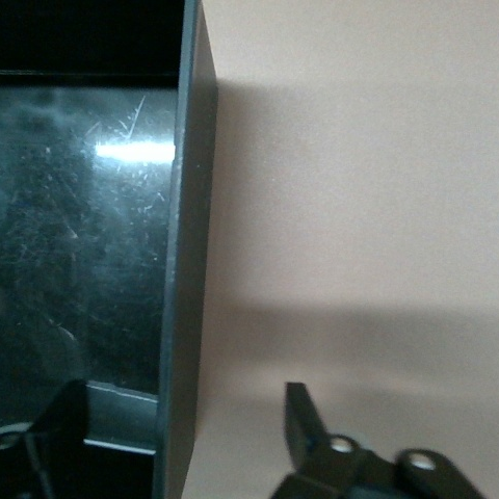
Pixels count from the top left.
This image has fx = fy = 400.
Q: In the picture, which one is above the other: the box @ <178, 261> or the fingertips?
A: The box @ <178, 261>.
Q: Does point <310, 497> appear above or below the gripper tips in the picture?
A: Below.
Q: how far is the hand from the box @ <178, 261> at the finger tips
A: 0.066 m.
